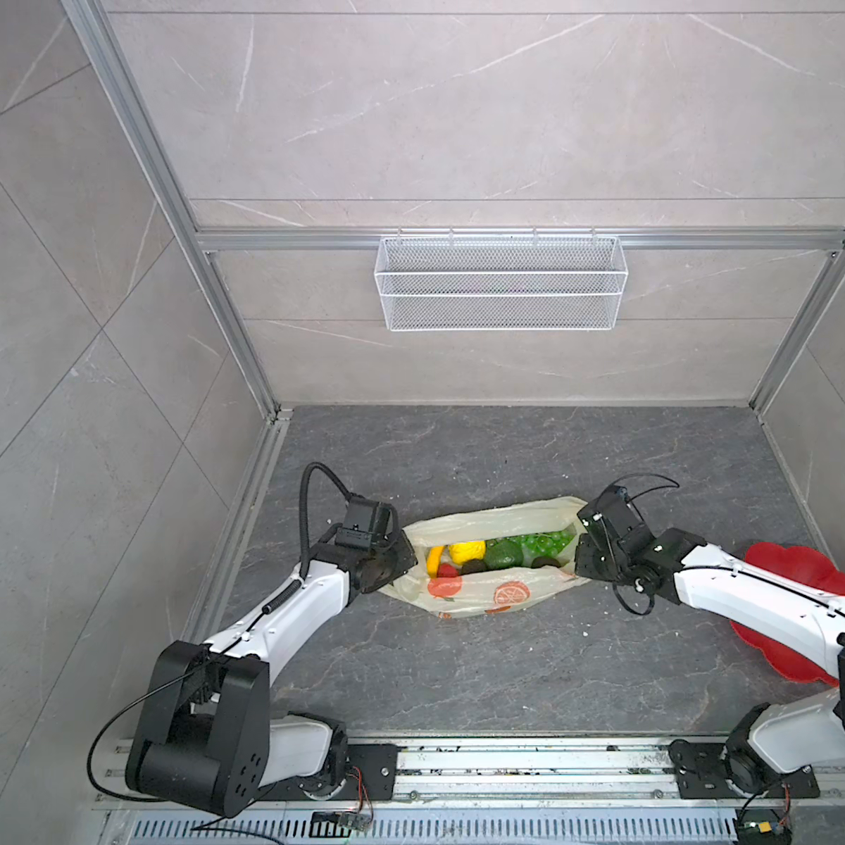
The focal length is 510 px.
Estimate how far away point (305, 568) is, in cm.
58.7
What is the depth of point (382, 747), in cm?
77.1
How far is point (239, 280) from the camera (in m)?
1.017
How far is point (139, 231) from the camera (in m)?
0.831
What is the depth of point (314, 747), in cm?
62.0
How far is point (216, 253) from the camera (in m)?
0.966
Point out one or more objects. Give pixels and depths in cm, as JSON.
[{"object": "white wire mesh basket", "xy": [417, 289], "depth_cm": 90.3}]
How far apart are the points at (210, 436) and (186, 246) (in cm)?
35.4
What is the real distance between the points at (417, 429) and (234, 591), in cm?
49.4
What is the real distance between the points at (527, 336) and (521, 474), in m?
0.301
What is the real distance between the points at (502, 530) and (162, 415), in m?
0.612
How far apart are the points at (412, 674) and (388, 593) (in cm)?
13.6
